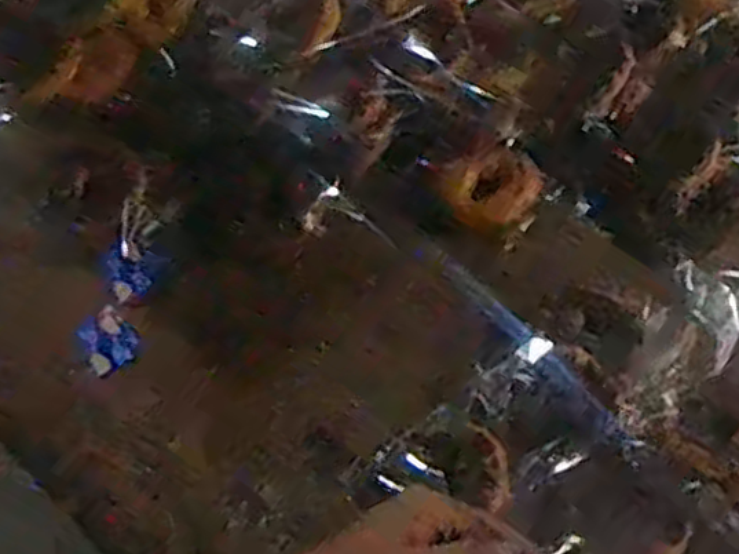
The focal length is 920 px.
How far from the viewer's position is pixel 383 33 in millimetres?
787

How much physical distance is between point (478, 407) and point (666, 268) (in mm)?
203

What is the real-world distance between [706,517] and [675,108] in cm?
35.0

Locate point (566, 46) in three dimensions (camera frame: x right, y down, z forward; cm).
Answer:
(17.5, -20.5, 81.4)

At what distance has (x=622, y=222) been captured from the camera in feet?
2.584

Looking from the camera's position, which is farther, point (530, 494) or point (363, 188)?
point (363, 188)

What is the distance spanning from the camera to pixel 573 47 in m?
0.814

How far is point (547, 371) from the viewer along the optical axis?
72.3 centimetres

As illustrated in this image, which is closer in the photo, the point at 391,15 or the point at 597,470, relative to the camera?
the point at 597,470

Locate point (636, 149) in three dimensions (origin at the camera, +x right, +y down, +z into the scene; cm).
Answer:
(23.4, -11.2, 80.4)

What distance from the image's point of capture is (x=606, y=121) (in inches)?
31.74

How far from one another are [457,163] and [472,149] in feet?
0.060

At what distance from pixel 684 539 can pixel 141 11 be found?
25.90 inches

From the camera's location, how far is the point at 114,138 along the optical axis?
82.5cm

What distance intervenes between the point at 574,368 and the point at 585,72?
269 millimetres

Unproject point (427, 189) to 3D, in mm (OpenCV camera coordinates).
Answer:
(51, -77, 804)

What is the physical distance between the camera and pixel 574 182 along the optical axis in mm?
805

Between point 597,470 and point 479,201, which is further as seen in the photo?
point 479,201

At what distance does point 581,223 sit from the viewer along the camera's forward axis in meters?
0.791

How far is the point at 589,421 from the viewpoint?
704 mm

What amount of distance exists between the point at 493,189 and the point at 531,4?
16.8 centimetres
